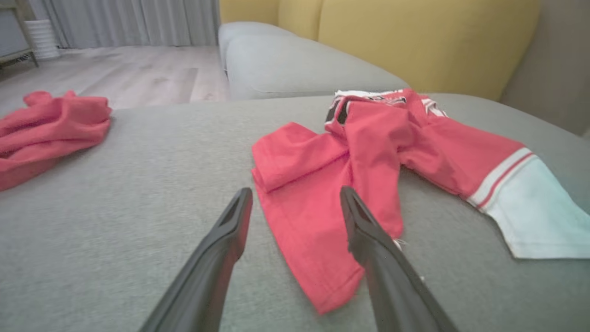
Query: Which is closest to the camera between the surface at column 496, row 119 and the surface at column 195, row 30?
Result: surface at column 496, row 119
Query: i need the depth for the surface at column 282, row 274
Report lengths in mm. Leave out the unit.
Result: 156
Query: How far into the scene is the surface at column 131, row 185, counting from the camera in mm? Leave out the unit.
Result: 206
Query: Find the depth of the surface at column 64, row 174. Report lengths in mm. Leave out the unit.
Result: 214
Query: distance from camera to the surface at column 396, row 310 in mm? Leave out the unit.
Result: 60
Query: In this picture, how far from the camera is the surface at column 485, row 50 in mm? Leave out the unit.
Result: 641
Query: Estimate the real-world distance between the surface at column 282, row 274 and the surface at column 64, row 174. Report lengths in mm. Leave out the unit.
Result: 240
